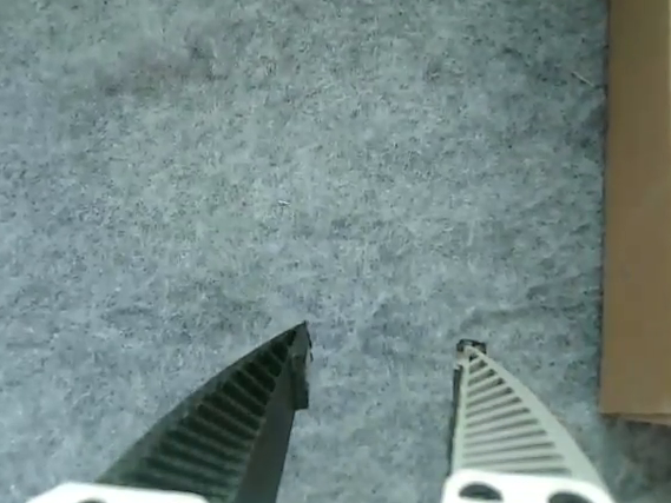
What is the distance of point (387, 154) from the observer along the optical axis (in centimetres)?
16.4

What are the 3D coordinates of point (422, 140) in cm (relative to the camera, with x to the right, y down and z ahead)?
(2.7, -3.4, 16.4)

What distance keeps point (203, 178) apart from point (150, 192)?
17mm

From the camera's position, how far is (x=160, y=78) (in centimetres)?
17.9

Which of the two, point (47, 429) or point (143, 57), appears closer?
point (47, 429)

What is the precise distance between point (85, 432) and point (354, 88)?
0.130 metres

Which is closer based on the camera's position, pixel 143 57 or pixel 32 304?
pixel 32 304

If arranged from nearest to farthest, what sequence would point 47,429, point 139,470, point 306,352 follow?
point 139,470, point 306,352, point 47,429

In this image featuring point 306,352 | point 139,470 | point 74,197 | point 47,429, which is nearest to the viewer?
point 139,470

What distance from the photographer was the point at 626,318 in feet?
0.431

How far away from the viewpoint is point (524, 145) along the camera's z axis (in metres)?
0.161

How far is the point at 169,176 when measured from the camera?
0.168 metres

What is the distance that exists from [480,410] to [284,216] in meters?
0.084

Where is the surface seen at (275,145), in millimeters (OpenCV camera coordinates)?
(-19, -33, 168)

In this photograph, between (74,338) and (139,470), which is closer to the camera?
(139,470)

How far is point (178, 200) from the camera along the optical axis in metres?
0.166

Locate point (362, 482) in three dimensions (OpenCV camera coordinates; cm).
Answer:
(0.7, 6.0, 13.8)

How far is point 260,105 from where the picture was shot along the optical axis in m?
0.173

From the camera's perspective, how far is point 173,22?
186mm

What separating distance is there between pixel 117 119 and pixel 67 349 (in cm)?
7.6

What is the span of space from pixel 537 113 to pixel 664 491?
10.7cm

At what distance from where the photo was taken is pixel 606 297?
14.5 centimetres

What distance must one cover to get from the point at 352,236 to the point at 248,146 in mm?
45
